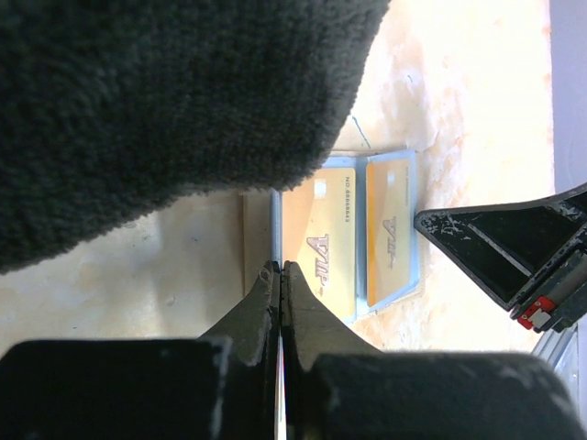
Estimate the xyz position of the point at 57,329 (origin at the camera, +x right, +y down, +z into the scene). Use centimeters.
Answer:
(-8.3, 3.8, 13.5)

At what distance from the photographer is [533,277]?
216mm

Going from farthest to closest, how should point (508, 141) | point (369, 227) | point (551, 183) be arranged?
1. point (551, 183)
2. point (508, 141)
3. point (369, 227)

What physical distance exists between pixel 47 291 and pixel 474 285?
345 millimetres

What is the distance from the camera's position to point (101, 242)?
143 millimetres

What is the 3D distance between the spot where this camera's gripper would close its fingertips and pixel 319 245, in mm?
59

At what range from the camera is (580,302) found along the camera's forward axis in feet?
0.651

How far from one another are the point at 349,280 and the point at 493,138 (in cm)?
24.1

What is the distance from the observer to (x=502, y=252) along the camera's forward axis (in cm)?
23.3

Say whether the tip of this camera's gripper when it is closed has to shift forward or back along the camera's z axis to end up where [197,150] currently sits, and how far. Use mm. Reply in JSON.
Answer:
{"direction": "back", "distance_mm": 95}

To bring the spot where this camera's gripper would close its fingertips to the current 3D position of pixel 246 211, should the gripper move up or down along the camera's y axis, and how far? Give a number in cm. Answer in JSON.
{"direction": "up", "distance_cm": 2.3}

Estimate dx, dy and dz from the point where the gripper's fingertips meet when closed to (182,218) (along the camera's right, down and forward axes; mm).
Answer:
(-42, -20, 15)

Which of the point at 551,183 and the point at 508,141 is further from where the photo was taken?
the point at 551,183

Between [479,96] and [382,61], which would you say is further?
[479,96]

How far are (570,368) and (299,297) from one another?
69.7 centimetres

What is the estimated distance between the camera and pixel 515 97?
0.401m

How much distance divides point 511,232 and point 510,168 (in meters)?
0.203

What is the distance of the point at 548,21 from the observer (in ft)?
1.480

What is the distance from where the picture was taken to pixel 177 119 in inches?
1.87

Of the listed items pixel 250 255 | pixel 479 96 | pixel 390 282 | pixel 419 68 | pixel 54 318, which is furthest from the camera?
pixel 479 96

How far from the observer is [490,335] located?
1.316 ft

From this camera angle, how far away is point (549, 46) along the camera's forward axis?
1.510 ft

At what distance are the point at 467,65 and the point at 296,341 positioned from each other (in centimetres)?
32.3

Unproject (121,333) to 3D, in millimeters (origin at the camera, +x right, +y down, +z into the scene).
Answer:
(-67, 44, 151)

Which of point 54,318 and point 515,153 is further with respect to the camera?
point 515,153

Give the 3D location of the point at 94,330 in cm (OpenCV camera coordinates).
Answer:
(-7.4, 4.1, 14.4)

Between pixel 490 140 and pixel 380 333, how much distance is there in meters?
0.217
